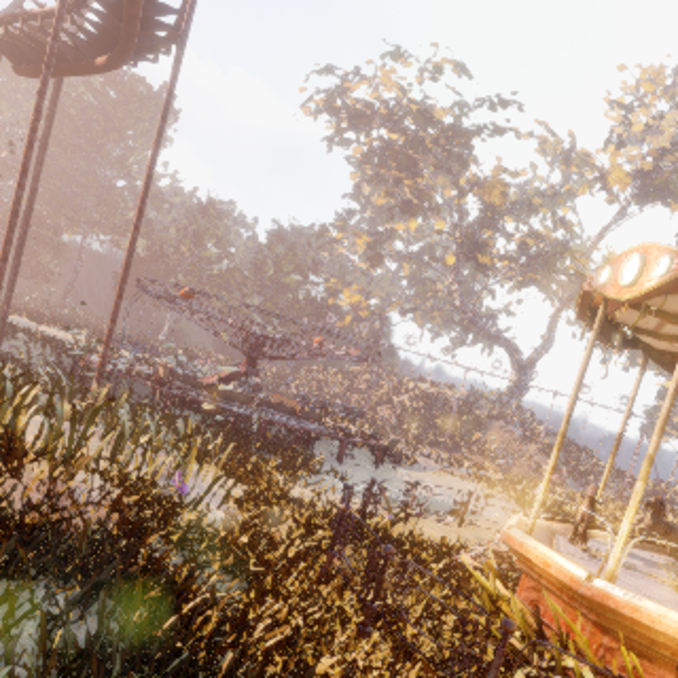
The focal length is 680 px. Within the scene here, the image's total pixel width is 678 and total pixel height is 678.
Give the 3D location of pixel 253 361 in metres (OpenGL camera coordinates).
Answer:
(-3.39, -1.13, -27.50)

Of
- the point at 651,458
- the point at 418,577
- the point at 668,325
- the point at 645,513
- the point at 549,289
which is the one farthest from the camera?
the point at 549,289

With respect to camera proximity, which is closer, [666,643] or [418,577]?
[666,643]

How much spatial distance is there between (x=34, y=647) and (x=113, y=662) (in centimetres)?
79

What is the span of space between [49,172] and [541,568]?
79002mm

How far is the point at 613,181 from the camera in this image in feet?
190

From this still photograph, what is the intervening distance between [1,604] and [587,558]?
7647 mm

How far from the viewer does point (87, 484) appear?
7455 millimetres

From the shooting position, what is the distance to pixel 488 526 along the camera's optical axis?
58.7ft

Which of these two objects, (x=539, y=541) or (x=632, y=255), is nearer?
(x=632, y=255)

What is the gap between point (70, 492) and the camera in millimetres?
6793

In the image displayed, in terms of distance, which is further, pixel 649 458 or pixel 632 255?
pixel 632 255

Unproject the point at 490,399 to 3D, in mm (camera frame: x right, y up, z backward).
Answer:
(13101, -5610, -58020)

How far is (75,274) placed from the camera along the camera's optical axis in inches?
3199

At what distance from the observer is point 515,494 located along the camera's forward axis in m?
24.5

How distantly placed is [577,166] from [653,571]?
4797 cm

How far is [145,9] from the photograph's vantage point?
621 inches

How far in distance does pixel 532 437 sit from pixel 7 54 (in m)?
43.5

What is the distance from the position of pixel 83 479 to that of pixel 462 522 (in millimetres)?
11151

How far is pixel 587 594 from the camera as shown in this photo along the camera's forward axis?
679 cm

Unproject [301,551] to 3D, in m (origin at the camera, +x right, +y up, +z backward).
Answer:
(-0.56, -3.30, -9.95)

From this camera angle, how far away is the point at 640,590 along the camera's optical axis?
25.8 ft

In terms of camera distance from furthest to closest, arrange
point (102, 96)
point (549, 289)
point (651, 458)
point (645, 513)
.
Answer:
point (102, 96), point (549, 289), point (645, 513), point (651, 458)
